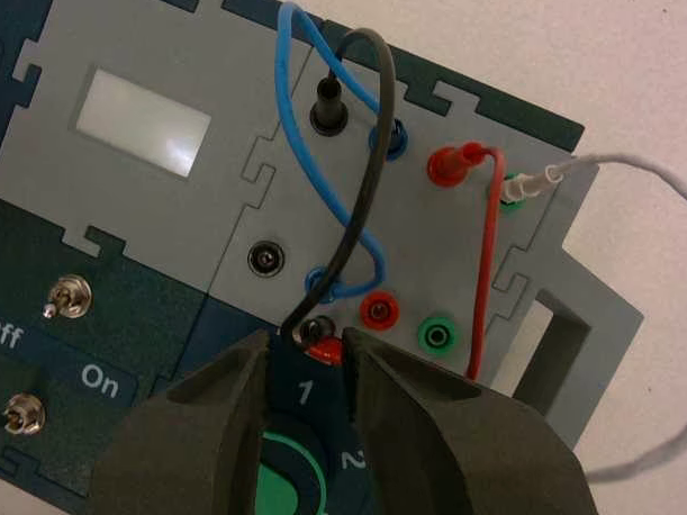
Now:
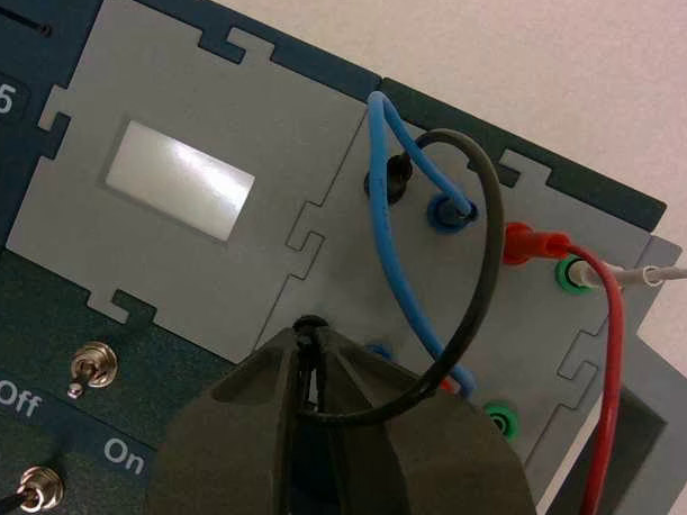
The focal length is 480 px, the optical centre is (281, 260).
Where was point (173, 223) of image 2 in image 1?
[138, 161]
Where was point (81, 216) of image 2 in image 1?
[54, 159]
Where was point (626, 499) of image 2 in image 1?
[558, 400]
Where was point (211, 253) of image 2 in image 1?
[174, 189]
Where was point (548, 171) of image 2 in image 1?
[476, 99]
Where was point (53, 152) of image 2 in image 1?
[27, 100]
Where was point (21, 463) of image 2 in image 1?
[6, 391]
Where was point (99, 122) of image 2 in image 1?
[68, 71]
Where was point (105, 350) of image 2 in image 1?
[79, 281]
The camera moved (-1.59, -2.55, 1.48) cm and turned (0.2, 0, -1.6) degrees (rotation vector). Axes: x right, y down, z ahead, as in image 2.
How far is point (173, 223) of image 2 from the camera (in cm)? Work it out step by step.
Match in image 1: (138, 161)
Lens distortion: small
With the camera's turn undone = (138, 161) rotated by (-0.2, 0, 1.6) degrees = (141, 159)
Parallax in y = 159 − 223 = -64 px
Pixels from centre = 159 − 260 = -101 px
Depth = (focal length × move down − pixels from centre × move ahead) ÷ parallax = (480 × (-2.55) − (-101) × 1.48) ÷ (-64) = (-1224 − (-149.48)) ÷ (-64) = -1074.52 ÷ (-64) = 16.8 cm
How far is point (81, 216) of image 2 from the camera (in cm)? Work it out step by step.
Match in image 1: (54, 159)
Lens distortion: small
With the camera's turn undone = (54, 159) rotated by (-0.2, 0, 1.6) degrees = (57, 154)
Parallax in y = 154 − 216 = -62 px
Pixels from centre = 154 − 260 = -106 px
Depth = (focal length × move down − pixels from centre × move ahead) ÷ parallax = (480 × (-2.55) − (-106) × 1.48) ÷ (-62) = (-1224 − (-156.88)) ÷ (-62) = -1067.12 ÷ (-62) = 17.2 cm
